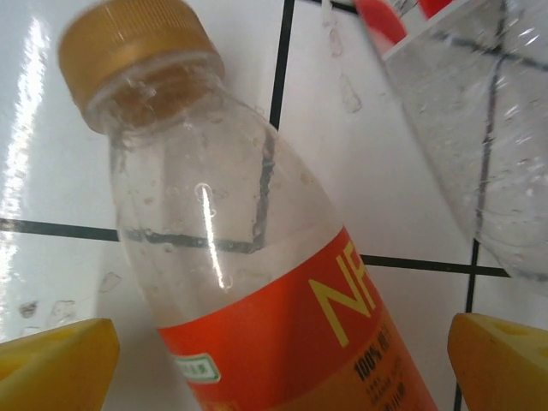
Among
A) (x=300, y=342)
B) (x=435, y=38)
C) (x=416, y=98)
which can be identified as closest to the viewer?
(x=300, y=342)

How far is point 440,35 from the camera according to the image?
10.0 centimetres

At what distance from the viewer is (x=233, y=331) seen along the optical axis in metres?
0.071

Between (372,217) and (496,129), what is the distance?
7.5cm

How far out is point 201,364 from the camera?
0.242 ft

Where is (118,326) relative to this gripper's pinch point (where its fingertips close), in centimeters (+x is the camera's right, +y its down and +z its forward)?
(-5.5, 0.6, 2.2)

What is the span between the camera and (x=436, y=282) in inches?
5.79

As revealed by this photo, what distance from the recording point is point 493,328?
78 mm

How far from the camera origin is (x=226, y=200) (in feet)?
0.251

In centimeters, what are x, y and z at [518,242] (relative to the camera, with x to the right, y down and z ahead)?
(11.4, 1.6, 15.5)

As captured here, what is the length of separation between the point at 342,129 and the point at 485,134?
0.231 ft

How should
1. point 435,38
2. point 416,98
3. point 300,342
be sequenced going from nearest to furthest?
point 300,342 < point 435,38 < point 416,98

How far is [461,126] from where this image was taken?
0.148m

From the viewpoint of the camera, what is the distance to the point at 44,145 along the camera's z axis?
0.358ft

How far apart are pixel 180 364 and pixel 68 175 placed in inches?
2.88

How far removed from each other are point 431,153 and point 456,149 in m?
0.013

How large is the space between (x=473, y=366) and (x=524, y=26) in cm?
15.9

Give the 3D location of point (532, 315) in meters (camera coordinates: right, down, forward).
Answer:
(0.124, 0.051, 0.161)

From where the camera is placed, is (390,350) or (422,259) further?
(422,259)

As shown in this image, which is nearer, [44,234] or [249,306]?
[249,306]

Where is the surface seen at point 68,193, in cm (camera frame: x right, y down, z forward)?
(-6.8, -0.5, 11.1)

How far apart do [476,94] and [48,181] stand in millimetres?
175

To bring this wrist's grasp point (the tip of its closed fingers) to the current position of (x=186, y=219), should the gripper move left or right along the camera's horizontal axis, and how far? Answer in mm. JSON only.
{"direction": "left", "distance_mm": 22}

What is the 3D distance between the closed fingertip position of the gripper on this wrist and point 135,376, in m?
0.061

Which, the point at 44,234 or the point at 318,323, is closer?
the point at 318,323

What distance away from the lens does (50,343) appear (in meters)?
0.074

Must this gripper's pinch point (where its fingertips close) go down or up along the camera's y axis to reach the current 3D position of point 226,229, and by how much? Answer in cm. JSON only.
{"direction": "up", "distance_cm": 3.0}
